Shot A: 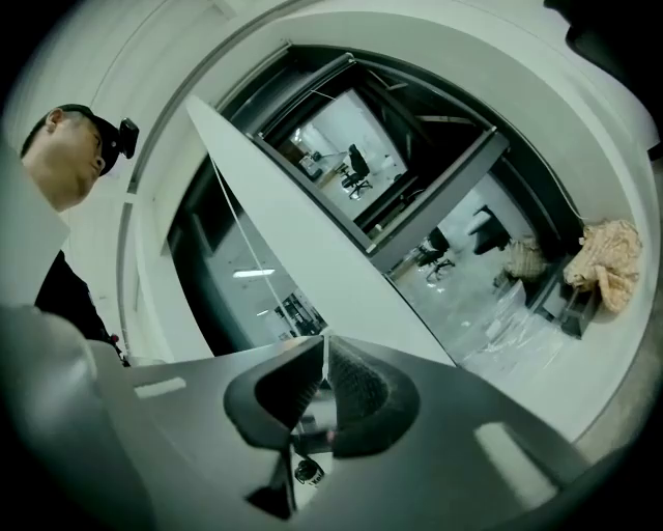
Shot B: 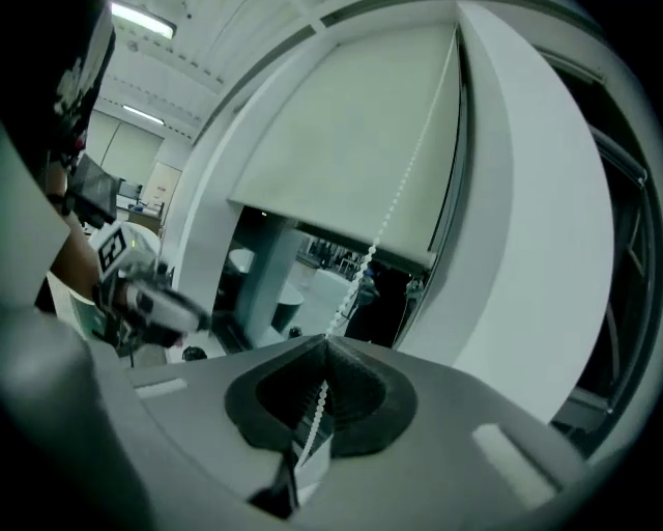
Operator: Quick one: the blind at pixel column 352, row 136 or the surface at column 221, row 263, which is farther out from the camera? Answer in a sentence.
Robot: Out of the surface at column 221, row 263 and the blind at pixel column 352, row 136, the one further from the camera is the surface at column 221, row 263.
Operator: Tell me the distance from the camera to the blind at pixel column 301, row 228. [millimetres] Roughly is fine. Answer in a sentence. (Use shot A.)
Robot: Measured from the camera, the blind at pixel column 301, row 228 is 205 millimeters away.
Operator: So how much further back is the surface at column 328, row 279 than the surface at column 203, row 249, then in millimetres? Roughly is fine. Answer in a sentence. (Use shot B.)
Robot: The extra depth of the surface at column 328, row 279 over the surface at column 203, row 249 is 3051 millimeters.
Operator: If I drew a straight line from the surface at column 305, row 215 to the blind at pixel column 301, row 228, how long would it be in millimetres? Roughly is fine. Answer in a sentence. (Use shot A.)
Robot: The distance of the surface at column 305, row 215 from the blind at pixel column 301, row 228 is about 19 millimeters.
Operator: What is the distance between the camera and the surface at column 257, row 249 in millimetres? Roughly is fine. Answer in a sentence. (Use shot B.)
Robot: The surface at column 257, row 249 has a depth from the camera of 913 millimeters.
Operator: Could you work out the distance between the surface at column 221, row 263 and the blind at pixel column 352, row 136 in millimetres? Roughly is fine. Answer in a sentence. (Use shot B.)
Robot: The direct distance between the surface at column 221, row 263 and the blind at pixel column 352, row 136 works out to 710 millimeters.
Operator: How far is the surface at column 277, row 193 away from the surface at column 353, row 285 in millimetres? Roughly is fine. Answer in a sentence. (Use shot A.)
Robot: Taking depth into account, the surface at column 277, row 193 and the surface at column 353, row 285 are 175 millimeters apart.
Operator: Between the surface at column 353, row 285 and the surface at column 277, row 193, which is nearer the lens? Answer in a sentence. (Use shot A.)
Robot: For the surface at column 277, row 193 versus the surface at column 353, row 285, closer to the camera is the surface at column 353, row 285.
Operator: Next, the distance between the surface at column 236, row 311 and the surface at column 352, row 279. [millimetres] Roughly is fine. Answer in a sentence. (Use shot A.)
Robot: The vector from the surface at column 236, row 311 to the surface at column 352, row 279 has a length of 991 millimeters.
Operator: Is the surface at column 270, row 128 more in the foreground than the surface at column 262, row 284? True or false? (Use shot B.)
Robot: true
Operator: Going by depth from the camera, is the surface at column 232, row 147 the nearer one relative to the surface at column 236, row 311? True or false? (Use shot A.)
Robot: true
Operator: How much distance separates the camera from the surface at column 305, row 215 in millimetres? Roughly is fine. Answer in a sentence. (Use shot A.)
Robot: From where the picture was taken, the surface at column 305, row 215 is about 203 millimeters away.
